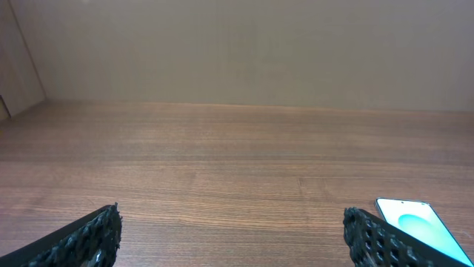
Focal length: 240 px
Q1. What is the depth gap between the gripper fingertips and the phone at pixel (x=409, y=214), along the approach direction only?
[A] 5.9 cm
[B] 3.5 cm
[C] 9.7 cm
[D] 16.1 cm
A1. D

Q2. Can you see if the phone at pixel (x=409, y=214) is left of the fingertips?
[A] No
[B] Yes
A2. A

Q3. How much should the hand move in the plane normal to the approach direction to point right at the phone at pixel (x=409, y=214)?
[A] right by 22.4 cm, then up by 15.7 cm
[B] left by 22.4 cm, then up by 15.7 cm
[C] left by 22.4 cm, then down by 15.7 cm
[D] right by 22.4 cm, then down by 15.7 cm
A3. D

